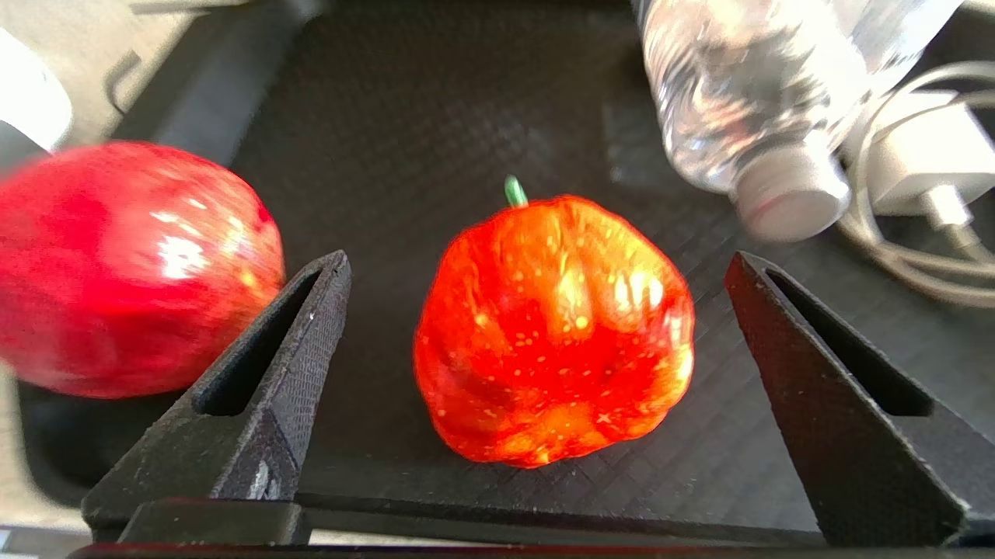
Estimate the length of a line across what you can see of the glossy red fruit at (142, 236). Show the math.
Actual size ~ 8.0 cm
Endpoints: (142, 143), (142, 395)
Size in pixels = 395 - 143 = 252 px
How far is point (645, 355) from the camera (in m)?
0.11
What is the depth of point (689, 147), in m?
0.20
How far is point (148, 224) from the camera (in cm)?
14.1
